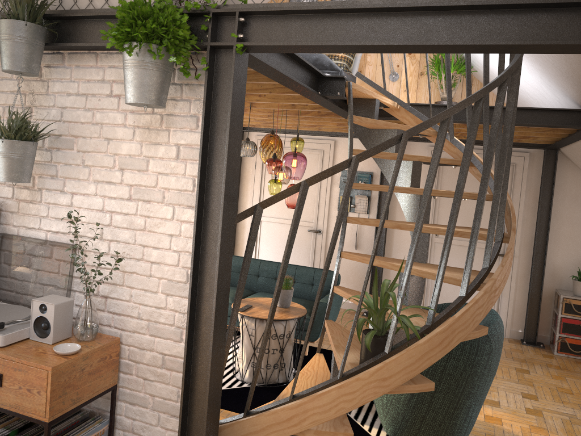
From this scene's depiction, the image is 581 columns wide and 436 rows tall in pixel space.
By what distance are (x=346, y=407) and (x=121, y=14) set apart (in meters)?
1.96

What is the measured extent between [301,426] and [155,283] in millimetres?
951

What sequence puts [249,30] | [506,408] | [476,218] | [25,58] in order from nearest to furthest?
[249,30] < [25,58] < [476,218] < [506,408]

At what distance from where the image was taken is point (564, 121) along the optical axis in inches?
155

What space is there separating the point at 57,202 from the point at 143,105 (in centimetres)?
81

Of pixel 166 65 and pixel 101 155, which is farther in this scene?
pixel 101 155

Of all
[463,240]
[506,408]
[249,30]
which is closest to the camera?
[249,30]

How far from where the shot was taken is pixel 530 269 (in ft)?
20.2

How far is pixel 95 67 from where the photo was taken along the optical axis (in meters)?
2.50

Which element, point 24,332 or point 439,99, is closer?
point 24,332

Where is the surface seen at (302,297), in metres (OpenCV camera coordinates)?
(0.13, 1.12, 5.59)

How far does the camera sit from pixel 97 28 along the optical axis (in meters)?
2.44

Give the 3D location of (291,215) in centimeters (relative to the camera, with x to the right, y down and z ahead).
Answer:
(1, 27, 719)

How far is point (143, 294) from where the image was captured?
7.97ft

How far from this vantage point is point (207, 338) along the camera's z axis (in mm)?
2269

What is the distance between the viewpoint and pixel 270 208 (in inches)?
287

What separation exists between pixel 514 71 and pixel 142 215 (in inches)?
84.2

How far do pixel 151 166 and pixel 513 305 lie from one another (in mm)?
5358

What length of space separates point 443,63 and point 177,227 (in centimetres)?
438

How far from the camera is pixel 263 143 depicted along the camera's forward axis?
15.0 feet

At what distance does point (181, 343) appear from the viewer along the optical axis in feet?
7.76

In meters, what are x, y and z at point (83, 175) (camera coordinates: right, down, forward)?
(-1.04, -0.11, 2.54)

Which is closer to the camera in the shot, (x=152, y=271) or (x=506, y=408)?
(x=152, y=271)
